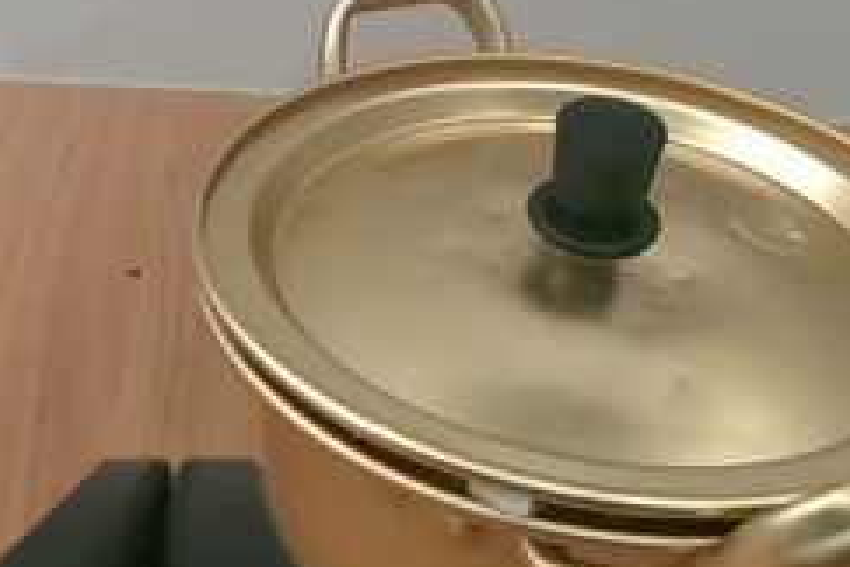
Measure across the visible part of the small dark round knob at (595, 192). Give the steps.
True size ≈ 3.3 cm
Edge pixels: (591, 257), (603, 96)
Apparent size = √((603 − 591)² + (257 − 96)²) = 161 px
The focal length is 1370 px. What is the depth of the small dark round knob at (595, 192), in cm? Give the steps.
Distance from the camera = focal length × true size / apparent size = 1370 × 3.3 / 161 = 28.1 cm
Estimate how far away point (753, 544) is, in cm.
21.0
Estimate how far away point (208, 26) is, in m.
0.484
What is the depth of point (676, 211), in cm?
30.1
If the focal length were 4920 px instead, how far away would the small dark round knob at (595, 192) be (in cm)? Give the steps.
Distance from the camera = focal length × true size / apparent size = 4920 × 3.3 / 161 = 100.8 cm
